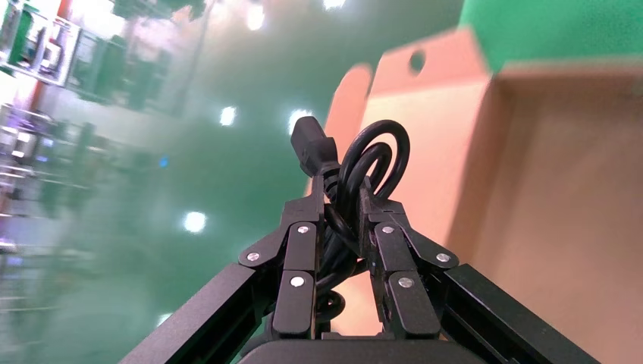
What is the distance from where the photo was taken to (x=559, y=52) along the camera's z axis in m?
0.31

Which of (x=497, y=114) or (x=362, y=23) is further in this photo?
(x=362, y=23)

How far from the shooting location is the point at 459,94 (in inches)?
12.65

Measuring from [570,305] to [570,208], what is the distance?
7.8 centimetres

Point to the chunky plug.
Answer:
[309,145]

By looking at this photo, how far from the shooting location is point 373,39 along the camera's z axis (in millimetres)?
481

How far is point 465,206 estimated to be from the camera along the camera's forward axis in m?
0.30

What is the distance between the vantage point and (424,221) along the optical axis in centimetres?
31.7

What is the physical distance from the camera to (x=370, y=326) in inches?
12.84

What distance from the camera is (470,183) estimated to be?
11.94 inches

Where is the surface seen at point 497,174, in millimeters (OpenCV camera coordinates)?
(168, -12, 316)

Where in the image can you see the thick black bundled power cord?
[356,171]

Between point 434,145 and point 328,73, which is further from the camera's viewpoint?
point 328,73

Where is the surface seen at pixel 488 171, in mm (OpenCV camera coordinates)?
(158, -14, 311)

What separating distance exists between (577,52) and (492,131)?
0.339 ft

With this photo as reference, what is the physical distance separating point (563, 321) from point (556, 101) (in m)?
0.19

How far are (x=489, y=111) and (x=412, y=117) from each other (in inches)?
3.16

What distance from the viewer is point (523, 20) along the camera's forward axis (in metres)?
0.34

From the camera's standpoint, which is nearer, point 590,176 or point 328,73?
point 590,176
